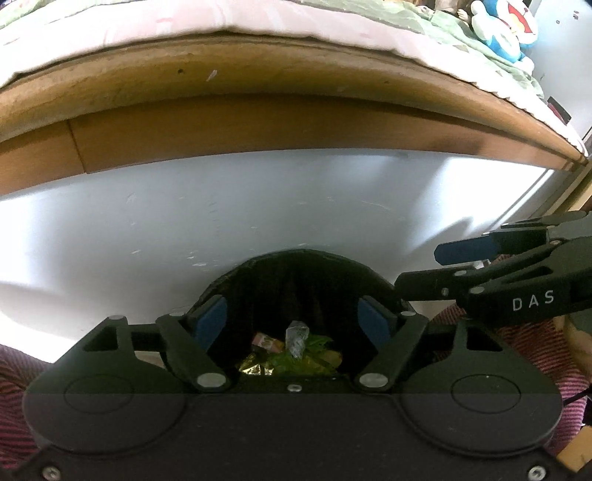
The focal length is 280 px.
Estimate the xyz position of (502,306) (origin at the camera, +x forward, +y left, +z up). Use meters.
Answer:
(0.091, -0.090, -0.031)

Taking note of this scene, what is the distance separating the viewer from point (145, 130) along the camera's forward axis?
0.107 metres

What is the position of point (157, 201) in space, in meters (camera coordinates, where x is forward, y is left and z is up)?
(0.176, 0.095, 0.022)

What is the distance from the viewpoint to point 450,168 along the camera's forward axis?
0.883 ft

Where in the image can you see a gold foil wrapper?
(254, 365)

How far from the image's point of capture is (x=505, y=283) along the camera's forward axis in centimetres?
9.5

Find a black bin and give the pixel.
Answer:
[296, 256]

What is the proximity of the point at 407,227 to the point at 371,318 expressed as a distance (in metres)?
0.274

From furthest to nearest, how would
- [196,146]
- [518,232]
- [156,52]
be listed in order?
[518,232], [196,146], [156,52]

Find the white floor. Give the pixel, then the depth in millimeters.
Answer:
(148, 222), 188 millimeters

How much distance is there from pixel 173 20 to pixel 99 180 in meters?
0.115

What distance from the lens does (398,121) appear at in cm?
15.5

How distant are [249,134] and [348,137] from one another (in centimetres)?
6.1

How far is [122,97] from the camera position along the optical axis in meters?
0.080

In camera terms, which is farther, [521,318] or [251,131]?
[251,131]

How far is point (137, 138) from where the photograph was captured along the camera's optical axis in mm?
109

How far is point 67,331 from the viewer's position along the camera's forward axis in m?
0.282

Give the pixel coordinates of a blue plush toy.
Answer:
(503, 29)

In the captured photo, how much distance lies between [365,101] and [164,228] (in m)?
0.169

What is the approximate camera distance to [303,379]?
2.45 inches

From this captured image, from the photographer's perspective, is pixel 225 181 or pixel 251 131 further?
pixel 225 181
